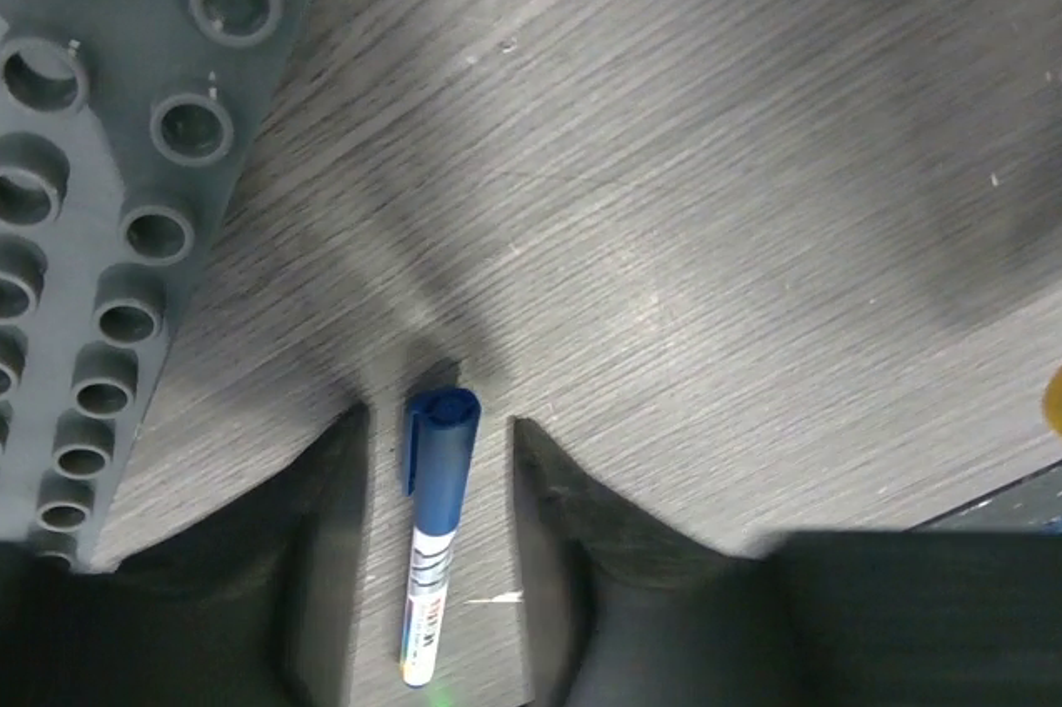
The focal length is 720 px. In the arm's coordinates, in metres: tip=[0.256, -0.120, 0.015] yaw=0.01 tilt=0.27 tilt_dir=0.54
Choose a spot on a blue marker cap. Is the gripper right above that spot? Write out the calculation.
Blue marker cap: pixel (440, 416)
Where the gripper would land: (436, 427)
Offset right in the picture ≈ 0.000 m
Offset up in the picture ≈ 0.008 m
Picture right, in the arm's axes = (cos(yaw), sin(yaw)) = (cos(0.01), sin(0.01)) = (1.000, 0.010)
Picture up, in the arm's axes = (-sin(yaw), cos(yaw)) = (-0.010, 1.000)
Move = offset right × picture right + offset up × picture up = 0.000 × (1.000, 0.010) + 0.008 × (-0.010, 1.000) = (0.000, 0.008) m
Target = tip + move = (0.256, -0.120) + (0.000, 0.008) = (0.256, -0.112) m
Length of the move = √(0.000² + 0.008²) = 0.008 m
Lined up (within 0.02 m)? 0.008 < 0.02, so yes
